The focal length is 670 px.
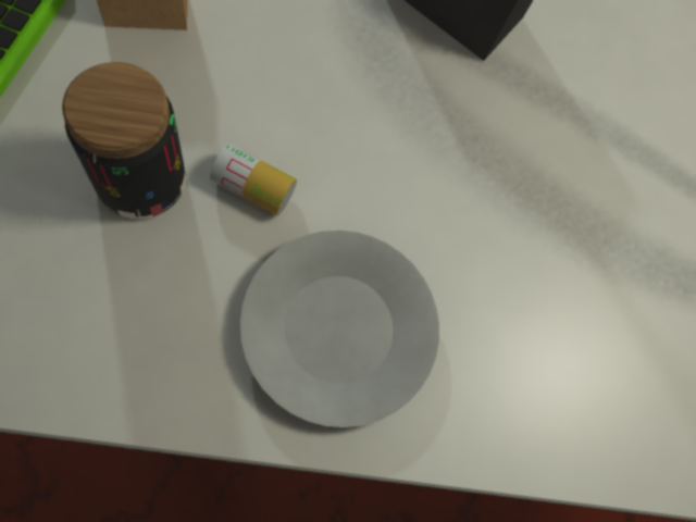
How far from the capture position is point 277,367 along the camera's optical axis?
0.493 meters

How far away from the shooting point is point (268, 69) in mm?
585

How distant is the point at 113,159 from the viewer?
1.420ft

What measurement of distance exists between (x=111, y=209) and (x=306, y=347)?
183 mm

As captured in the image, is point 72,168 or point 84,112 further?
point 72,168

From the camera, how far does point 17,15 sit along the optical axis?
54.8cm

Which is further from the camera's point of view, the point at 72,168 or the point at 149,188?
the point at 72,168

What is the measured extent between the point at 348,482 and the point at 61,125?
96.1 centimetres

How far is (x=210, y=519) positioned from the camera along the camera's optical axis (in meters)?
1.244

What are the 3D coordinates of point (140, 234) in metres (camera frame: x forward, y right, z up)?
(0.522, -0.162, 0.021)

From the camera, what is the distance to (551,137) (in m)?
0.605

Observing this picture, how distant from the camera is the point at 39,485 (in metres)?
1.221

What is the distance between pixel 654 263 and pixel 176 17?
1.514 feet

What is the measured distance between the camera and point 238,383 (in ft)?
1.629

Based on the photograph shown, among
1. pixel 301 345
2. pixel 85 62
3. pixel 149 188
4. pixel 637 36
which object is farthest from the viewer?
pixel 637 36

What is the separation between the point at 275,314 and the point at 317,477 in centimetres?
87.3

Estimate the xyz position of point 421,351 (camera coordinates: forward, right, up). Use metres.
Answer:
(0.509, 0.056, -0.069)
